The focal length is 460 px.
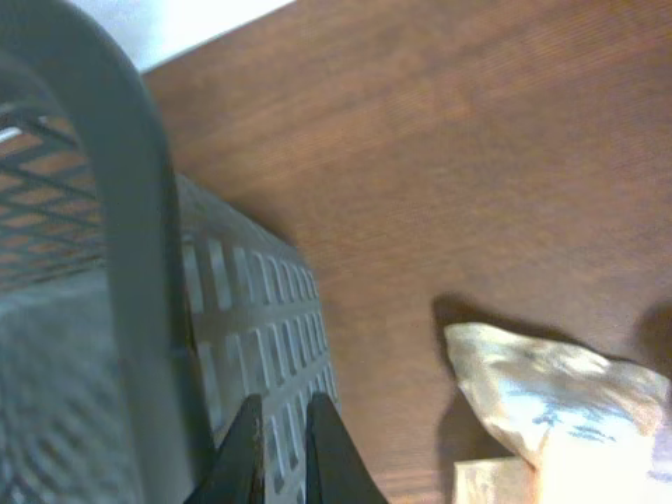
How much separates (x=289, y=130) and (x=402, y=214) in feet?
0.395

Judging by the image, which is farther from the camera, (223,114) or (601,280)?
(223,114)

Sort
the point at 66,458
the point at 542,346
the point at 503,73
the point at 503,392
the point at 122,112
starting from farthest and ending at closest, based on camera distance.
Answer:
the point at 66,458 > the point at 503,73 > the point at 542,346 > the point at 503,392 > the point at 122,112

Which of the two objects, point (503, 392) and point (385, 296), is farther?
point (385, 296)

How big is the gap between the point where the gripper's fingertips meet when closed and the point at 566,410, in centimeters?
23.0

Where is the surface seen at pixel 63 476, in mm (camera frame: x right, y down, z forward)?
(-252, 209, 396)

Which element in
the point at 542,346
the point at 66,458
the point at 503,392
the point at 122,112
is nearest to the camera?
the point at 122,112

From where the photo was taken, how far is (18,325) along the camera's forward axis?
1.356ft

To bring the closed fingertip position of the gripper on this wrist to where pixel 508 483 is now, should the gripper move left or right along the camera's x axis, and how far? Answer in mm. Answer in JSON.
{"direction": "right", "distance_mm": 113}

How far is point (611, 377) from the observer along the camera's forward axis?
0.303 metres

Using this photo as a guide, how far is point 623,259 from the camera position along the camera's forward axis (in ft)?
1.053

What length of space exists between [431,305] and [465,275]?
0.109ft

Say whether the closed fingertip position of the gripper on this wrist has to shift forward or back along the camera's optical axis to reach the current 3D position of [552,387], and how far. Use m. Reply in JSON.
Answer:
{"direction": "forward", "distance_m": 0.188}

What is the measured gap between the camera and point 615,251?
1.057ft

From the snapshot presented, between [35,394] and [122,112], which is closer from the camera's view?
[122,112]

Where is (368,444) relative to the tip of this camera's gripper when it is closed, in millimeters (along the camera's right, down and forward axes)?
(34, 114, 259)

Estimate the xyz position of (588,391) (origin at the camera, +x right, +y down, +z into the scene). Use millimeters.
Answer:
(150, 83, 286)

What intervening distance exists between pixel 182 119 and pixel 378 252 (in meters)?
0.221

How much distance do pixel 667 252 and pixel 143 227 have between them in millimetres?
335

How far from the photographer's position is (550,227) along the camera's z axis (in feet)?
1.091

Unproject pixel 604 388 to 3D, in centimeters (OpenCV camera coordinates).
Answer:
(16.3, 8.3, 29.2)

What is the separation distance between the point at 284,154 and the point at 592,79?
0.231m

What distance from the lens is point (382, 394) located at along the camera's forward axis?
353mm

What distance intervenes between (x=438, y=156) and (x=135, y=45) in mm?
289

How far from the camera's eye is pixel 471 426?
13.29 inches

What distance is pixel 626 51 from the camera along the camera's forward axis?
0.327m

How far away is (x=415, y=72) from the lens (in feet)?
1.185
